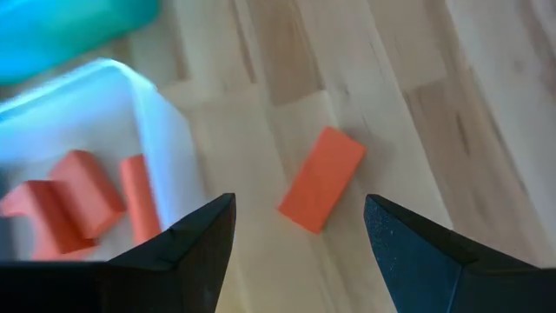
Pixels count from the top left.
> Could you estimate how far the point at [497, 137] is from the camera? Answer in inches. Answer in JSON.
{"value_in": 6}
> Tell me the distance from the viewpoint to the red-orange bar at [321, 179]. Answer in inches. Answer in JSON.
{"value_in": 7}
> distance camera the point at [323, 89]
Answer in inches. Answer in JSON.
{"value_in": 7}
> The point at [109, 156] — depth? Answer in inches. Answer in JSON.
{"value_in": 8}
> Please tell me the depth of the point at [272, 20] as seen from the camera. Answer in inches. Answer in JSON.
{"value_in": 8}
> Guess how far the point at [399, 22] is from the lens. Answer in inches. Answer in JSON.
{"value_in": 7}
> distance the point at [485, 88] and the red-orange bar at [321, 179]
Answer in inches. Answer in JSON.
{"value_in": 4}
